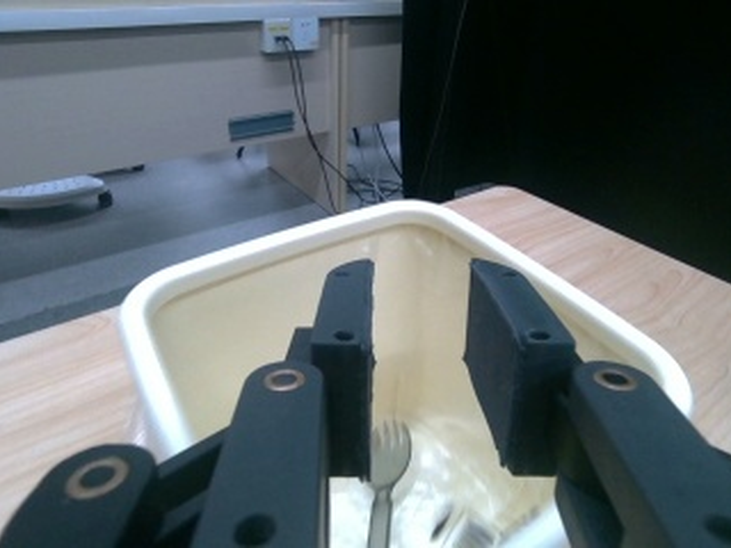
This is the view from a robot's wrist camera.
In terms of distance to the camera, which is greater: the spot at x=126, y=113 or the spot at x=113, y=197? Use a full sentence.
Measured from the camera, the farther of the spot at x=126, y=113 and the spot at x=113, y=197 is the spot at x=113, y=197.
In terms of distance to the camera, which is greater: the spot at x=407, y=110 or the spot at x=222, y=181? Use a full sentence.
Measured from the camera, the farther of the spot at x=407, y=110 and the spot at x=222, y=181 is the spot at x=222, y=181.
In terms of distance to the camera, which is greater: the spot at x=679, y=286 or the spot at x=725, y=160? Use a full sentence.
Measured from the camera, the farther of the spot at x=679, y=286 and the spot at x=725, y=160 is the spot at x=725, y=160.
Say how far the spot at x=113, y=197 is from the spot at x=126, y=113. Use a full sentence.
The spot at x=113, y=197 and the spot at x=126, y=113 sit about 71 centimeters from each other.
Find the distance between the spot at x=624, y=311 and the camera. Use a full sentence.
The spot at x=624, y=311 appears at a camera distance of 44 centimeters.
